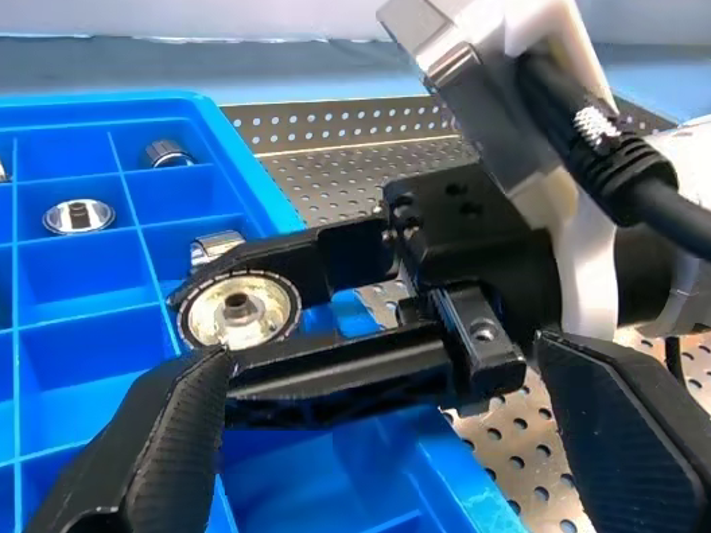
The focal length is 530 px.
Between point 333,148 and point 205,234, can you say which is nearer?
point 205,234

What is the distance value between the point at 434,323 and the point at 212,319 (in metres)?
0.07

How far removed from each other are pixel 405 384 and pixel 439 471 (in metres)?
0.03

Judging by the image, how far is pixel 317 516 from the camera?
0.624 ft

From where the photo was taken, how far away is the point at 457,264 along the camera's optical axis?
0.14 m

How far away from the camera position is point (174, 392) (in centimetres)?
7.8

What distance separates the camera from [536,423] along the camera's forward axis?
25.4 centimetres

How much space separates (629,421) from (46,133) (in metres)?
0.30

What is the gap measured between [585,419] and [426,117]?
446mm

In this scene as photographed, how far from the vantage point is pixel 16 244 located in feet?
0.70

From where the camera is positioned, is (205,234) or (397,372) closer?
(397,372)

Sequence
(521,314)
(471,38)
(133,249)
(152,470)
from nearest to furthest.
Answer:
(152,470), (471,38), (521,314), (133,249)

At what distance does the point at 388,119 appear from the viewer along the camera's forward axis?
484 millimetres

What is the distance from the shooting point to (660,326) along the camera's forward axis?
6.41 inches

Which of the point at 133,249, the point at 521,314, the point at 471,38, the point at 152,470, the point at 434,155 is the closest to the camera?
the point at 152,470

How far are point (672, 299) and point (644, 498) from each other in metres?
0.10

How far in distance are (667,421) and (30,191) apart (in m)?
0.26

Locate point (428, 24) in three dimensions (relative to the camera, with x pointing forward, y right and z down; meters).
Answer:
(0.115, 0.015, -0.051)

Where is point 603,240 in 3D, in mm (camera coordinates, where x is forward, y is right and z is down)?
(134, 61, -6)

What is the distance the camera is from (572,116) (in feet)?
0.34

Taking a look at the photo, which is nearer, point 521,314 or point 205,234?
point 521,314

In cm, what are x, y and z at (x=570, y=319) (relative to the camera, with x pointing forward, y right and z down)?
(14.5, 5.8, 1.5)

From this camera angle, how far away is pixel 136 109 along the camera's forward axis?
30.5cm
